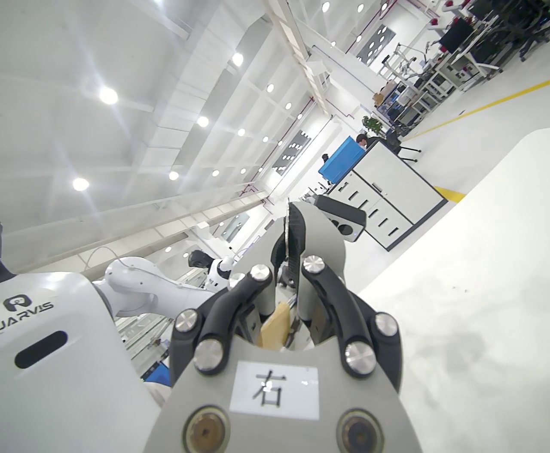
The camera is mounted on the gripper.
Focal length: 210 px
Measured from the camera, the key at (286,233) is 0.11 m away.
The distance between the lens and point (132,68) is 2.84 m.
Point (64,351) and the key at (286,233) sit about 0.42 m from each other.
In this photo, of point (64,351) and point (387,340), the one closer to the camera is point (387,340).
Point (136,395) lies at roughly 0.31 m from the camera.
Point (426,158) is at a depth of 3.16 m.
The 3D distance between point (252,190) and point (387,340) comes to 7.26 m.
The estimated depth of point (252,190) from the camera is 7.20 m.
